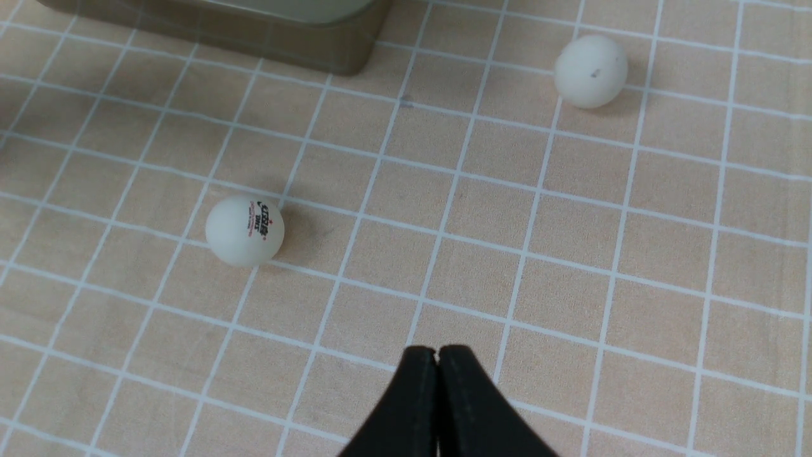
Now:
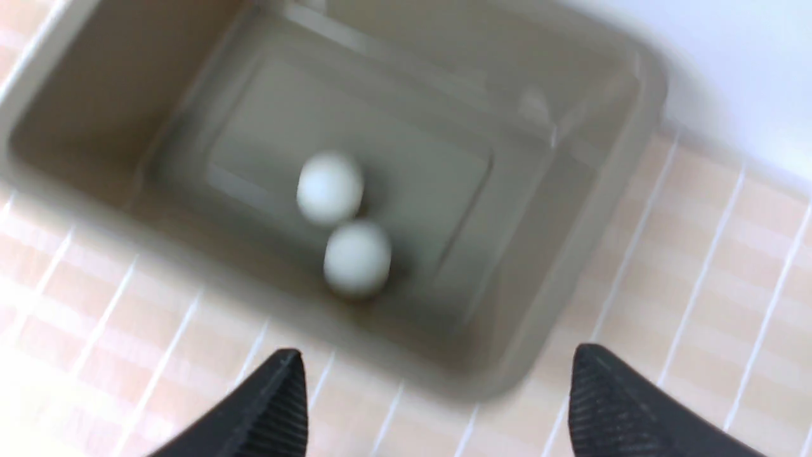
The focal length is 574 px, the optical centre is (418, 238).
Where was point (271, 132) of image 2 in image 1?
out of view
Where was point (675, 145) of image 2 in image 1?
out of view
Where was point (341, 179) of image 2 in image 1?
out of view
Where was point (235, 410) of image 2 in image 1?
on the gripper
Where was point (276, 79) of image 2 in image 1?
out of view
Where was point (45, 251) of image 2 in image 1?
out of view
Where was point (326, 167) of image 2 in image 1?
out of view
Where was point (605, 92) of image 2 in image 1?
out of view
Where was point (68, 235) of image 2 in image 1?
out of view
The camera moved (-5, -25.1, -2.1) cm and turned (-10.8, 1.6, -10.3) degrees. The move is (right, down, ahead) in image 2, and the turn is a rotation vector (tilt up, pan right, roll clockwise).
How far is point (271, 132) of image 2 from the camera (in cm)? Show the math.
In image 1: out of view, so can't triangulate
Depth ≈ 38.1 cm
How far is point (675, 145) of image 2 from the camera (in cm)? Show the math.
In image 1: out of view, so can't triangulate
Depth ≈ 38.1 cm
